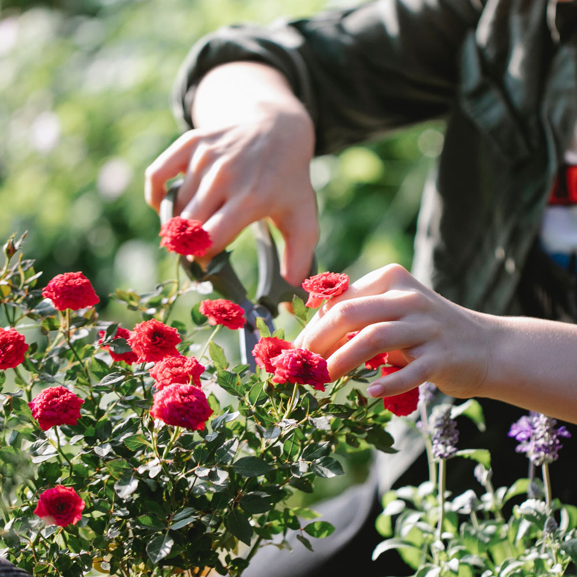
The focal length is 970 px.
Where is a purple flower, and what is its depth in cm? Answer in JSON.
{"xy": [538, 437], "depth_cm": 73.8}
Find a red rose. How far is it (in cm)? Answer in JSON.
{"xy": [181, 407], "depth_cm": 59.5}
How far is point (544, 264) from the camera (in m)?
1.072
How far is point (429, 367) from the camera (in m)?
0.637
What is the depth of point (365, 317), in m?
0.640
